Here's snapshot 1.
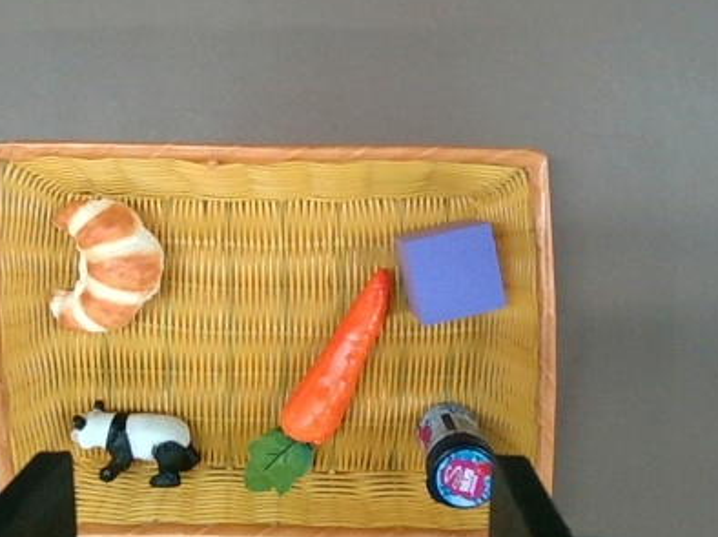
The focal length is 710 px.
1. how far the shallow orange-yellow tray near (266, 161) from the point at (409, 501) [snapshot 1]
0.278 metres
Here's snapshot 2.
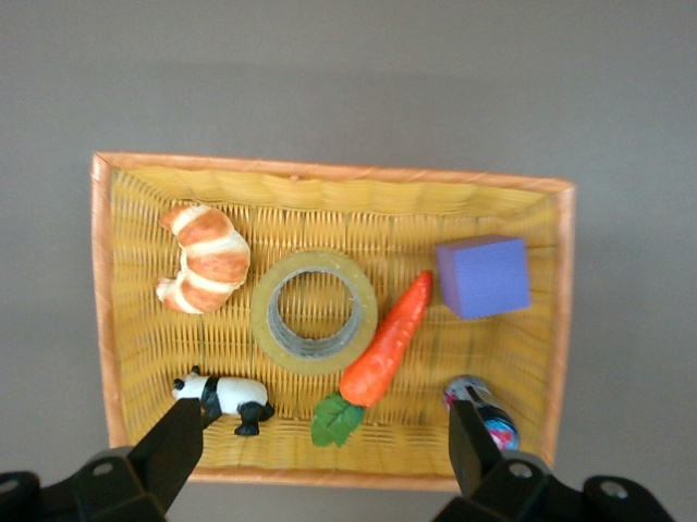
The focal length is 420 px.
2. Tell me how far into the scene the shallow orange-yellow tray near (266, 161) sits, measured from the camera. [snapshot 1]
0.485 metres
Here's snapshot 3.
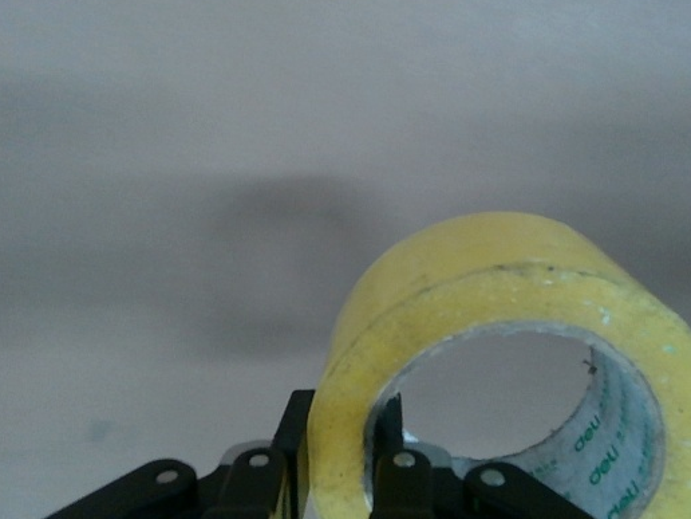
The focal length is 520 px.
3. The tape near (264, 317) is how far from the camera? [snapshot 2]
0.369 metres
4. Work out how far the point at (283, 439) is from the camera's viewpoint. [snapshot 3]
0.133 metres
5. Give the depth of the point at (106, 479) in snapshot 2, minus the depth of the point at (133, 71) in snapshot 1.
-0.430 metres
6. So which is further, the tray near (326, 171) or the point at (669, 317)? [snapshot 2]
the point at (669, 317)
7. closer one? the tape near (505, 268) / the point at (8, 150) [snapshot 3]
the tape near (505, 268)
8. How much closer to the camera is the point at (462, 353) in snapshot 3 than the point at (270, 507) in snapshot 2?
0.087 metres
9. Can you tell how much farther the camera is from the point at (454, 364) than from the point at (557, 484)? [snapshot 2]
0.324 metres
